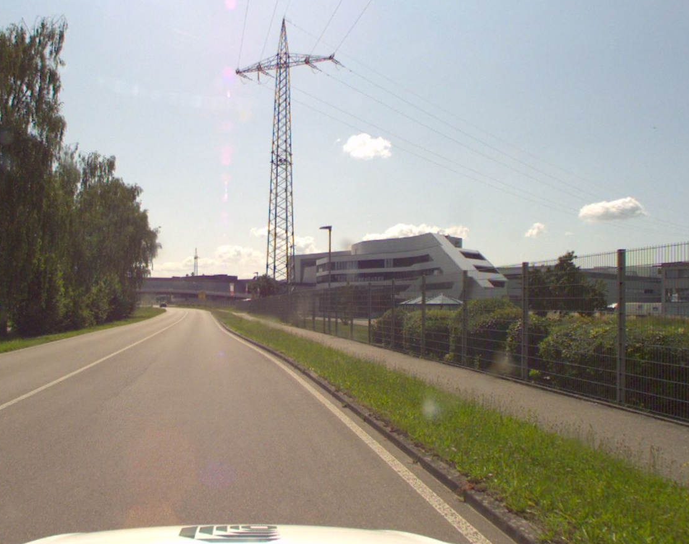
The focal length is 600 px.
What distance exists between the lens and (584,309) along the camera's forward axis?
32.1ft

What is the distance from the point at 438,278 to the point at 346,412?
7472 mm

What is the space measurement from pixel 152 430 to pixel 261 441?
4.75 ft

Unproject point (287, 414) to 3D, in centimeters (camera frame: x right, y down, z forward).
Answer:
(-83, 191, 807)

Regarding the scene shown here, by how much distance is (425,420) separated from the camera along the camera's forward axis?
6881 millimetres

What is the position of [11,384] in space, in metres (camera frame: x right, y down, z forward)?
(-6.53, 2.16, 10.59)

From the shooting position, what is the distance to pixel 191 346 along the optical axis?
67.7 ft

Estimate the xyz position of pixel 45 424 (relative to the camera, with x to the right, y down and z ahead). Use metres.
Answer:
(-3.88, 1.95, 7.07)

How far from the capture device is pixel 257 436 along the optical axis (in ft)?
21.9

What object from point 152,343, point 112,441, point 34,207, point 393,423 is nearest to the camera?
point 112,441

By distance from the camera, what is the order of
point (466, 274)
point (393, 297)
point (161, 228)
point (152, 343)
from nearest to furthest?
point (466, 274) < point (393, 297) < point (152, 343) < point (161, 228)

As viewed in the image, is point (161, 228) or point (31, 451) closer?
point (31, 451)

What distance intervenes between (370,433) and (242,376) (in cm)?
559

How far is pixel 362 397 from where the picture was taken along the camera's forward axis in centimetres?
864

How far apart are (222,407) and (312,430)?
196 cm

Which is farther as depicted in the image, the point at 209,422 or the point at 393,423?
the point at 209,422

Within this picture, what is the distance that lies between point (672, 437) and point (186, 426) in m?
5.26

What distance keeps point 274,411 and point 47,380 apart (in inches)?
232

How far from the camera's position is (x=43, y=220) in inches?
1005

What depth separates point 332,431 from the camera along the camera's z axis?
697 cm

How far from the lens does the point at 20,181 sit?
2368cm

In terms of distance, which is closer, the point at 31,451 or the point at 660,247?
the point at 31,451

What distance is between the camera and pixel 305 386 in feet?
35.0
